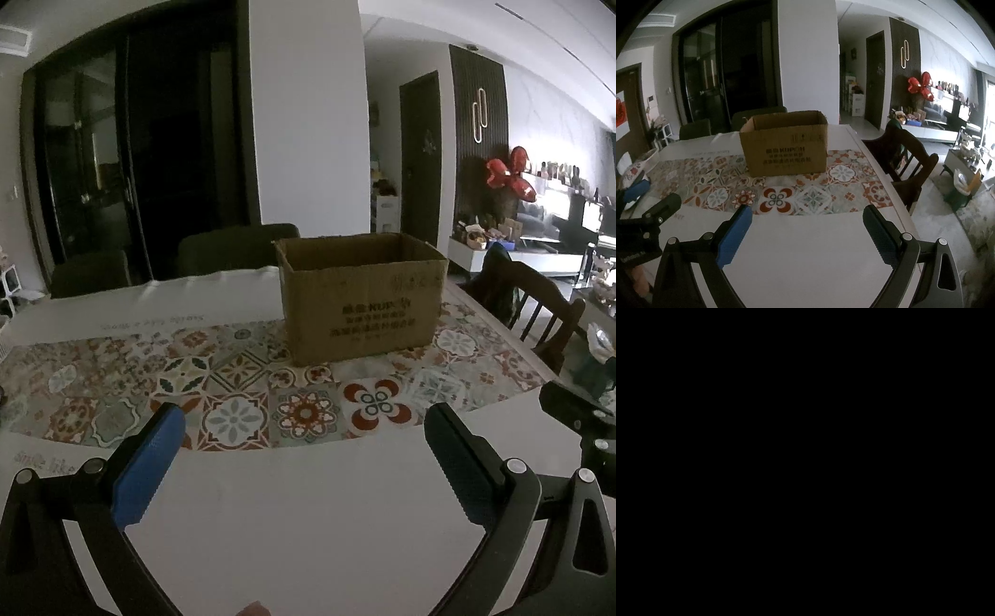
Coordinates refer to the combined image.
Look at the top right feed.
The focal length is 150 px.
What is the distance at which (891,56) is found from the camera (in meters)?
1.64

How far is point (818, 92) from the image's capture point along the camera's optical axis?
1.38 meters

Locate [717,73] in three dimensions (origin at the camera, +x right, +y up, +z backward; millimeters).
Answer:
(-1075, 1071, -1254)

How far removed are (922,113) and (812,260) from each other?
109.70 inches

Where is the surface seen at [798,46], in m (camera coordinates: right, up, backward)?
(-0.086, 1.147, -1.095)

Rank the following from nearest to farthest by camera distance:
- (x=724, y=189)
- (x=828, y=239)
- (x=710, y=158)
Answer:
(x=828, y=239) → (x=724, y=189) → (x=710, y=158)

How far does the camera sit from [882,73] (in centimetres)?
216.6

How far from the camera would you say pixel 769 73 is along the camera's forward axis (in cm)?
136.8

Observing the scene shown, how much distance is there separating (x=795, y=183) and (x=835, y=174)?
11.8 cm

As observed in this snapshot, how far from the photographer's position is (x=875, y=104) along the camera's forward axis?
2.70 m

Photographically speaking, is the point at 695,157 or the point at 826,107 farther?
the point at 826,107

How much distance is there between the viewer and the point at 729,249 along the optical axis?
0.07 m

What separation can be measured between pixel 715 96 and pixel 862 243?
6.635 ft

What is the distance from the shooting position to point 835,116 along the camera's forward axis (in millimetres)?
1533

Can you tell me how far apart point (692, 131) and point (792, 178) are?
95.2 cm

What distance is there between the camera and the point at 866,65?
2.75m

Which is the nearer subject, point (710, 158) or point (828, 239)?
point (828, 239)
